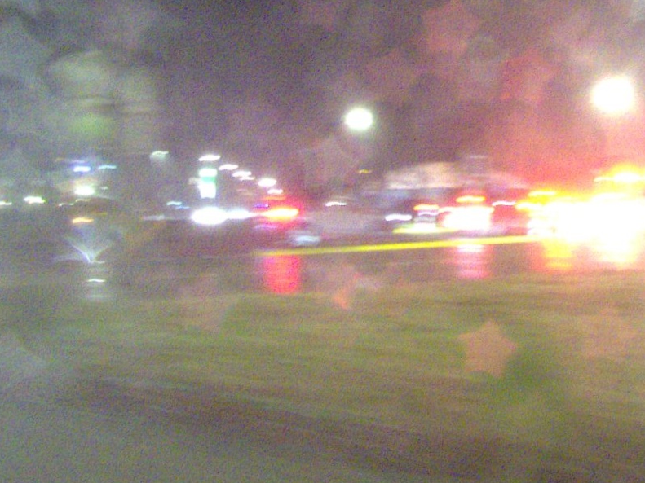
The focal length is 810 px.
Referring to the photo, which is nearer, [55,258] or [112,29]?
[112,29]

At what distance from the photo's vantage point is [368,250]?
856 inches

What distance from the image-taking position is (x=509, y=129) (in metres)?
77.2

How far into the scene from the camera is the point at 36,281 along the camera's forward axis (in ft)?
52.1

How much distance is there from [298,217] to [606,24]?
11.7 meters

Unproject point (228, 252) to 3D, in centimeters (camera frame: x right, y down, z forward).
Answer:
(-252, 27, 2246)

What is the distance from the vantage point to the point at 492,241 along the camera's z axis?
79.1 feet

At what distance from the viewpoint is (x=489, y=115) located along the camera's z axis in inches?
3028

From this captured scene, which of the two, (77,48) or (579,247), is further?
(579,247)

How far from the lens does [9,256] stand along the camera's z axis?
908 inches

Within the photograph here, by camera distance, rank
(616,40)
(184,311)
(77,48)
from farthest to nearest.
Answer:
1. (616,40)
2. (184,311)
3. (77,48)

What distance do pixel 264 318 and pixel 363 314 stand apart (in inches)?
42.2

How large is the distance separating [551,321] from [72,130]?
17.5 feet

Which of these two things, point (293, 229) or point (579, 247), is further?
point (579, 247)

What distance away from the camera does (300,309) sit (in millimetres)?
9528

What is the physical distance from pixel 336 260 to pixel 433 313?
9.90 meters

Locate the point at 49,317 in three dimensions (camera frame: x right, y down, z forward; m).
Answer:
(-2.96, 0.80, 9.22)

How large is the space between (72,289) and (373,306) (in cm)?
666

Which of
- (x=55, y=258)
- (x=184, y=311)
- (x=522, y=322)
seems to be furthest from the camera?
(x=55, y=258)

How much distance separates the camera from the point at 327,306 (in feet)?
32.3

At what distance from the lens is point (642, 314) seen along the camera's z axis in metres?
8.36

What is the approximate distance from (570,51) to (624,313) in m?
6.38

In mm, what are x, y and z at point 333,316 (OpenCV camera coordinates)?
(142, 785, 8887)
